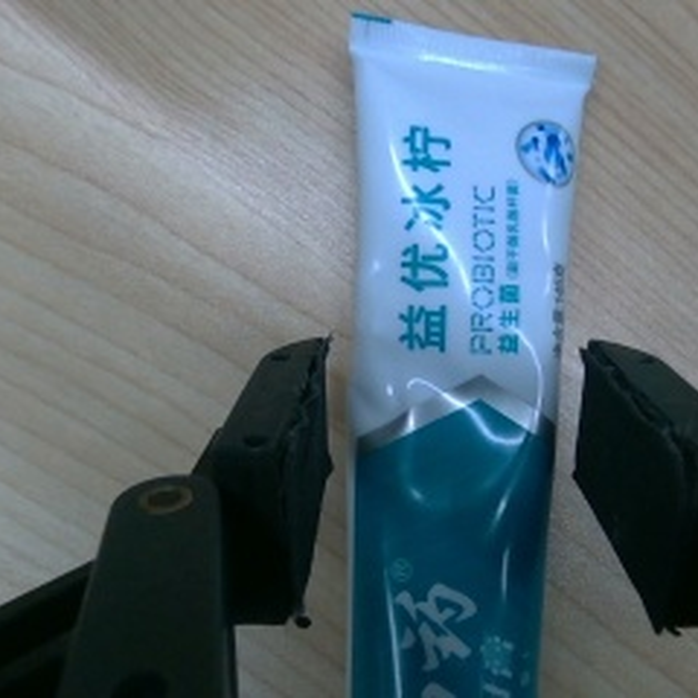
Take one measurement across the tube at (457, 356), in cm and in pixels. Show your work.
Physical span ≈ 3.4 cm
Endpoints: (356, 356), (559, 356)
Span in the image = 559 − 356 = 203 px
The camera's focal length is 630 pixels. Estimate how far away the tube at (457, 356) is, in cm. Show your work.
Depth = focal length × physical span ÷ span in the image = 630 × 3.4 ÷ 203 = 10.6 cm
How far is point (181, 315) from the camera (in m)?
0.119
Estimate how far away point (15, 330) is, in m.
0.117
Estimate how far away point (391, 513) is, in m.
0.103
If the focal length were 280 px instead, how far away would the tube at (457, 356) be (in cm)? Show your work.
Depth = focal length × physical span ÷ span in the image = 280 × 3.4 ÷ 203 = 4.7 cm
